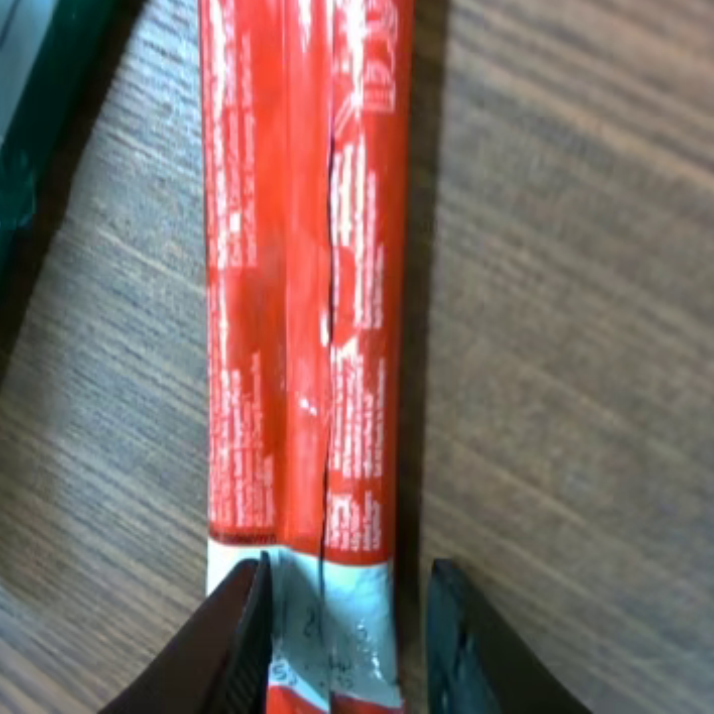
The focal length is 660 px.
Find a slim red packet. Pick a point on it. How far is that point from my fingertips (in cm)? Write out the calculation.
Where the fingertips would meet: pixel (347, 589), depth ≈ 9.5 cm
Slim red packet: pixel (307, 47), depth ≈ 8.7 cm
Ahead = object depth − fingertip depth = 8.7 − 9.5 = -0.8 cm
Right of the fingertips ≈ -0.5 cm
Down from the fingertips ≈ -7.5 cm
Total distance = √(ahead² + right² + down²) = √((-0.8)² + (-0.5)² + (-7.5)²) = 7.6 cm
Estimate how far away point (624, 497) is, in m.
0.092
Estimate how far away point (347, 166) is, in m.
0.085
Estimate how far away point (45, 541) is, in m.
0.113
